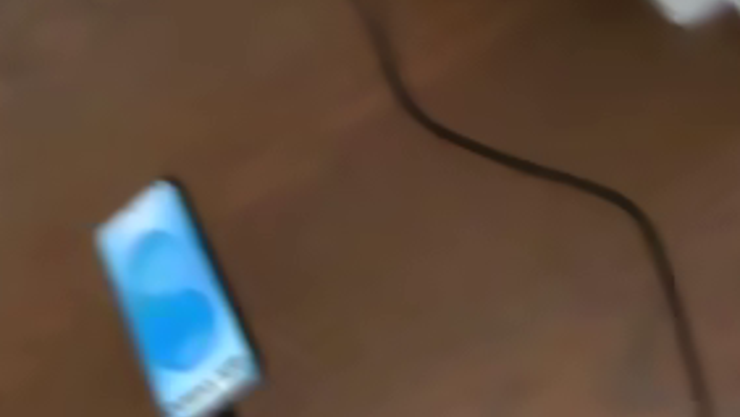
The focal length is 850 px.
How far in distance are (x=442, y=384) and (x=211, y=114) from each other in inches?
9.72

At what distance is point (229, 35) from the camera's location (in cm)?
60.3

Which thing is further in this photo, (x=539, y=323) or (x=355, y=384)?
(x=355, y=384)

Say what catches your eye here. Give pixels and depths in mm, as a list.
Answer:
- phone [177,305]: 568 mm

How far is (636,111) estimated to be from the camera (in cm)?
47.5

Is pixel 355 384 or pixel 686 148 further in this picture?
pixel 355 384

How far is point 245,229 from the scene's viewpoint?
0.565m

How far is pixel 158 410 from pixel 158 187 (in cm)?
14.9

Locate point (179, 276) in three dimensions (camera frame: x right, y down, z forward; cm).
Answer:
(-12.7, 4.5, 57.1)

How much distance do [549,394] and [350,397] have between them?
11.6 cm

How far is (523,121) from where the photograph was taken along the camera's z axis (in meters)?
0.500

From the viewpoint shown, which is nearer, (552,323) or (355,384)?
(552,323)

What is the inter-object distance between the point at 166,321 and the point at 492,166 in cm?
23.8

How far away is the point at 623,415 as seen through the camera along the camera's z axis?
1.476 feet

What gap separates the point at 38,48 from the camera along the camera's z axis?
0.681 meters

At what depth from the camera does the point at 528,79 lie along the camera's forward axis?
1.654ft

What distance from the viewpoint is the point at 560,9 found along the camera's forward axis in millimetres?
505

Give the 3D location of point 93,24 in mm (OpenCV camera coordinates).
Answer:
(-222, -147, 662)
